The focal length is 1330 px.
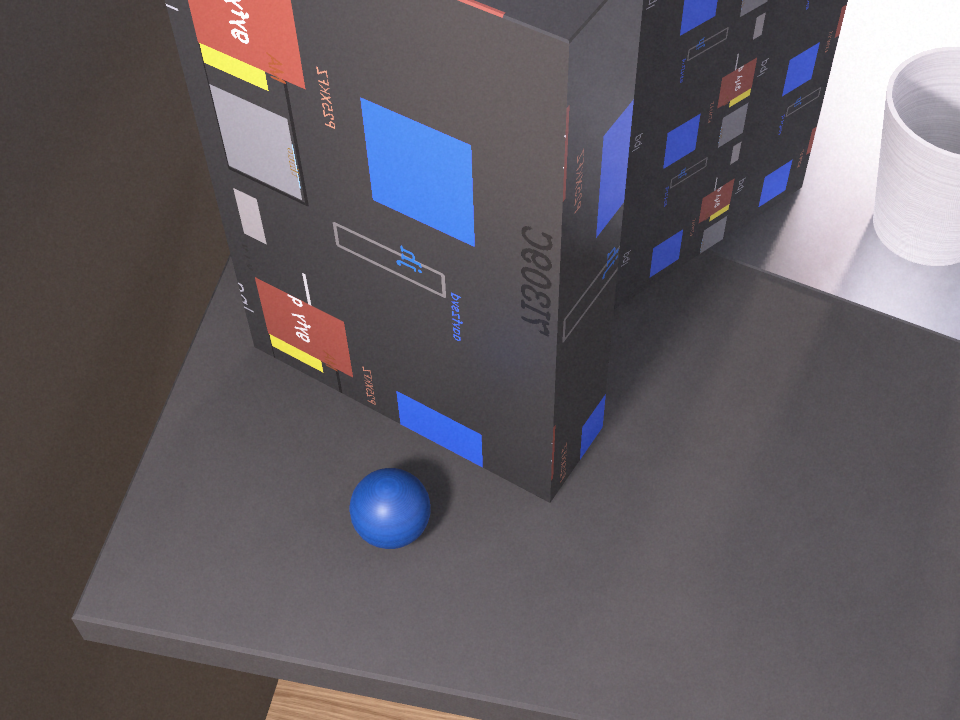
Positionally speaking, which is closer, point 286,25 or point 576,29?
point 576,29

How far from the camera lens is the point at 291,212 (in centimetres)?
61.6

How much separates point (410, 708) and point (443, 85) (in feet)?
3.567

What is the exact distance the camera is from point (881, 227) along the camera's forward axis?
769 mm

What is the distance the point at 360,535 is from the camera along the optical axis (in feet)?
2.128

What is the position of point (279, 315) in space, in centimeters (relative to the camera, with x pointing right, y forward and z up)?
(-10.5, 69.7, 2.3)

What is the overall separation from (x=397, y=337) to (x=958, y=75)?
355 millimetres

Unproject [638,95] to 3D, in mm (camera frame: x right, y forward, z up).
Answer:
(74, 624, 124)

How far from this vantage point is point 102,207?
858 mm

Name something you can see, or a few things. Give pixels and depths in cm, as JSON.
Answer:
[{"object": "ball", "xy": [390, 508], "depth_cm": 63.6}]

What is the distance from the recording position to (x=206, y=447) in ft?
2.306

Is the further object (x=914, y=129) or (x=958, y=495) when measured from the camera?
(x=914, y=129)

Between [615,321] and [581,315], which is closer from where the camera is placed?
[581,315]

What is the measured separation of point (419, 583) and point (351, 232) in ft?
0.583

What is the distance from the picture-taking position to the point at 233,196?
0.635 meters

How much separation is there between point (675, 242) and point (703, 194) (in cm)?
3.2

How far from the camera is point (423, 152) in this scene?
20.74 inches

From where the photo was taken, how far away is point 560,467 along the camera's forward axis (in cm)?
66.5
